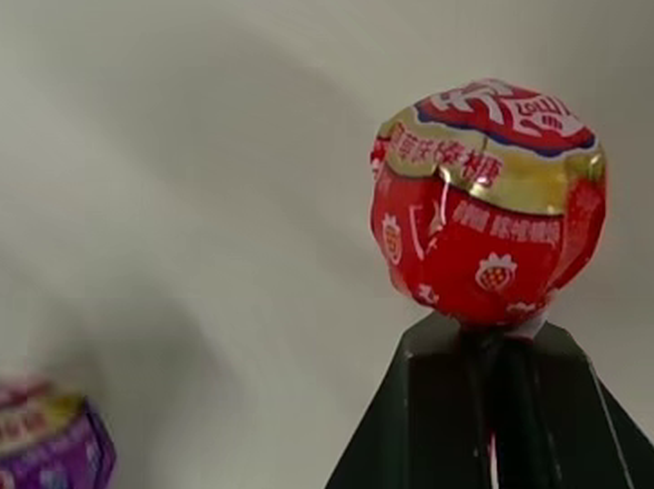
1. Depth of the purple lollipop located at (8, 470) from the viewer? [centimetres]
12.0 centimetres
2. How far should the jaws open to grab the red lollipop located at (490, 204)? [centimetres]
2.7 centimetres
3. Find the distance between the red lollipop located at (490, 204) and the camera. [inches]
3.0 inches
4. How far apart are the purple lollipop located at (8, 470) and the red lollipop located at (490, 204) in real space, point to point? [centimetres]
9.9 centimetres
